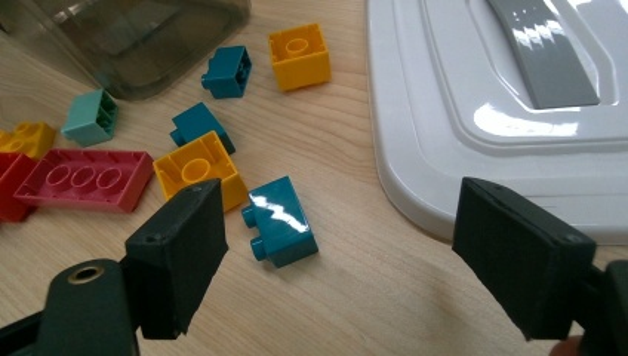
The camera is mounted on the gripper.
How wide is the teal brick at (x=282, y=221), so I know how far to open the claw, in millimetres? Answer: Approx. 20 mm
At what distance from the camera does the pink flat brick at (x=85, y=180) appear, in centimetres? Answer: Approx. 16.9 cm
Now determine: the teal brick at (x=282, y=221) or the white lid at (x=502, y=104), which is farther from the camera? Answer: The white lid
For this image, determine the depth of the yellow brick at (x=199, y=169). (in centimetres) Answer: Approx. 14.6 cm
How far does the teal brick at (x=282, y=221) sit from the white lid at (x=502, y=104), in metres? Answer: Approx. 0.117 m
